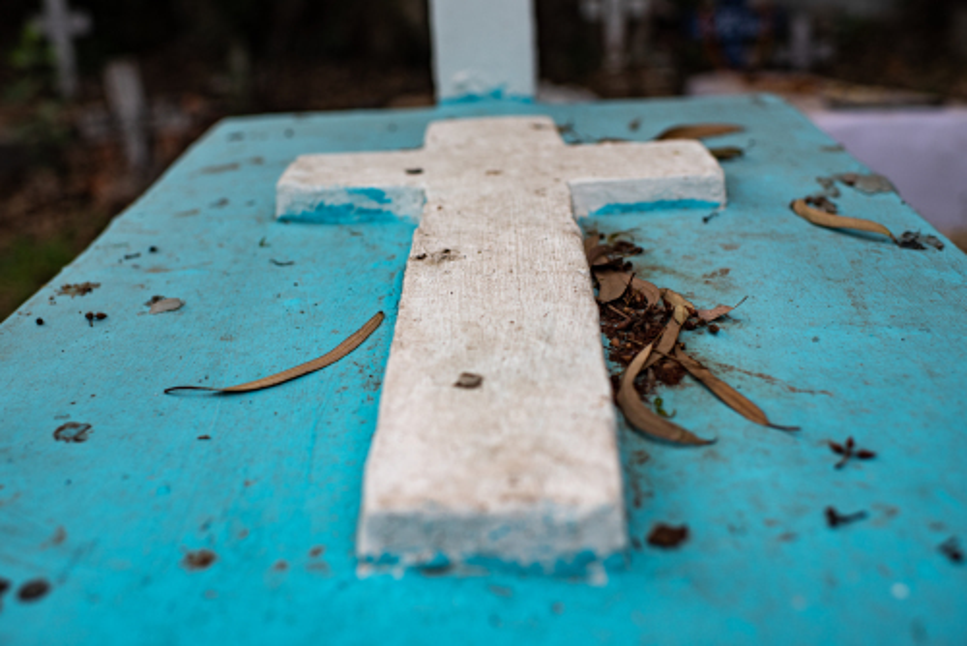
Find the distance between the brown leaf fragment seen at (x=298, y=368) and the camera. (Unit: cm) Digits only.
67.7
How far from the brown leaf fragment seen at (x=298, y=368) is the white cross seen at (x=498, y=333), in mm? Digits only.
131
